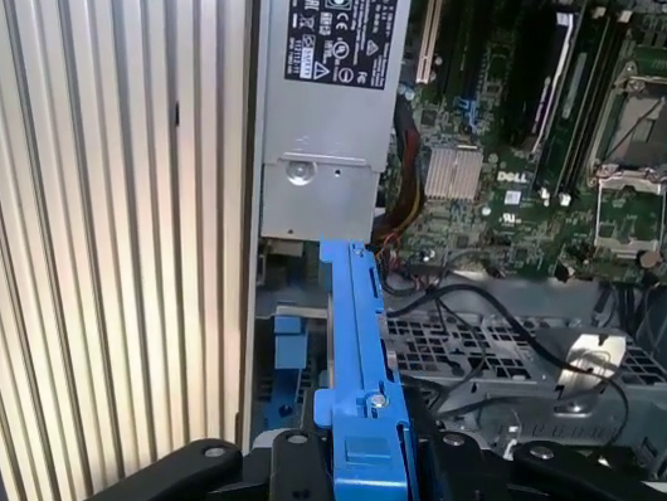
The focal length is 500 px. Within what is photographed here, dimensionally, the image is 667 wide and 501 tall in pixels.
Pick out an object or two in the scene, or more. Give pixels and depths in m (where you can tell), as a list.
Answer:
- drive cage [512,350]: 0.474 m
- blue bracket [361,364]

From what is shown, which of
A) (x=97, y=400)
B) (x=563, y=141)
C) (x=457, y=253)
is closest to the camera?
(x=563, y=141)

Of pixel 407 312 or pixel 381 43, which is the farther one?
pixel 407 312

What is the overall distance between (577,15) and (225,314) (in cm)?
39.6

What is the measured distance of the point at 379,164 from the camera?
275 millimetres

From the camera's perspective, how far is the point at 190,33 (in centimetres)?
40.3

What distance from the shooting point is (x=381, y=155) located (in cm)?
27.3

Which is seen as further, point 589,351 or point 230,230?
point 230,230

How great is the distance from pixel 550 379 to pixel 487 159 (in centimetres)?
19.8

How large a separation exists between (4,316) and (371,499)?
51.3 cm

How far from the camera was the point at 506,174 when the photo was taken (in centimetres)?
43.4

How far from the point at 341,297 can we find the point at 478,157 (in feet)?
0.851

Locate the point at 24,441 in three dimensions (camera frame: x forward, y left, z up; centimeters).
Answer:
(56.8, 36.2, -22.4)

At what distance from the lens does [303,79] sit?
0.830 ft

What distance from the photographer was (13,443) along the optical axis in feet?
1.873

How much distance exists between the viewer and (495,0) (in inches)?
14.81

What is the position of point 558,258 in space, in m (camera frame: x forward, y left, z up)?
(0.473, -0.212, -0.008)

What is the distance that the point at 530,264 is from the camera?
476 mm
